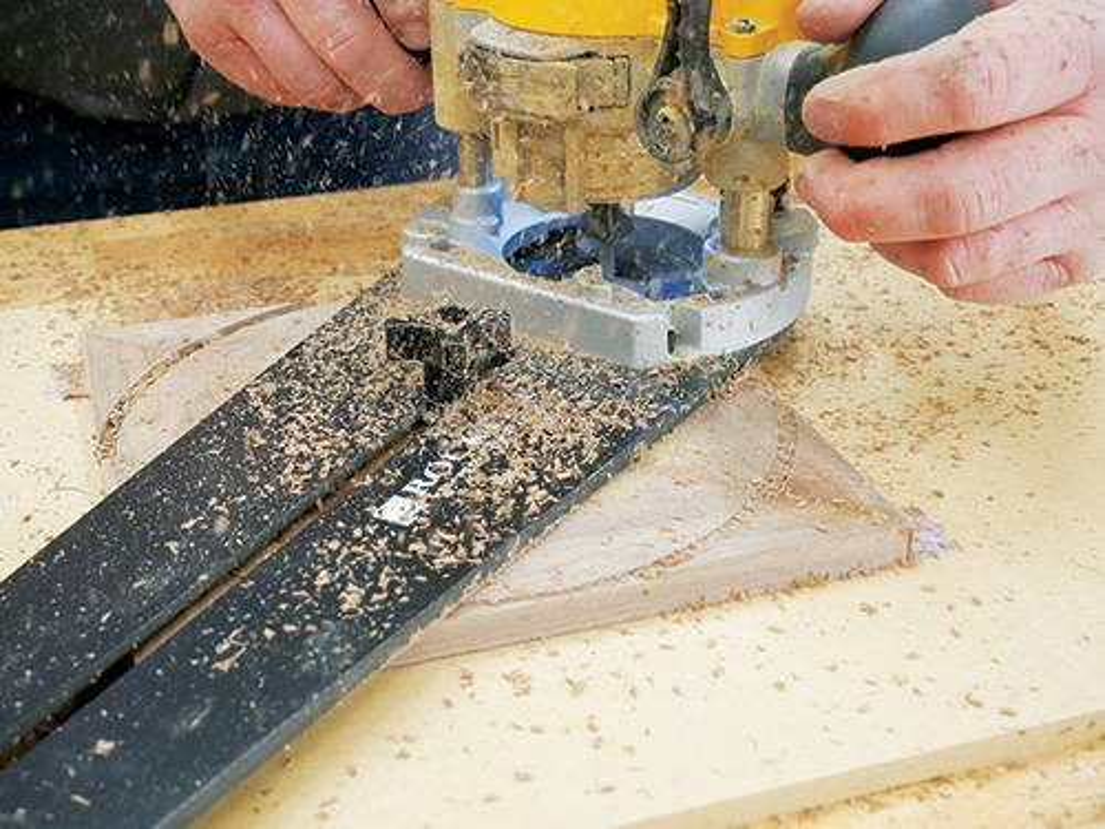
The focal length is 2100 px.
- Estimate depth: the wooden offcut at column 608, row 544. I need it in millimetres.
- approx. 700 millimetres
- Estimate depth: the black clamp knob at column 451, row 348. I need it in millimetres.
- approx. 742 millimetres
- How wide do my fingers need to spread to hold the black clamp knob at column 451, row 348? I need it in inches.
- approx. 1.7 inches
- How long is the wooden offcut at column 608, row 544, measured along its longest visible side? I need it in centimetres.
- approx. 28.5 centimetres
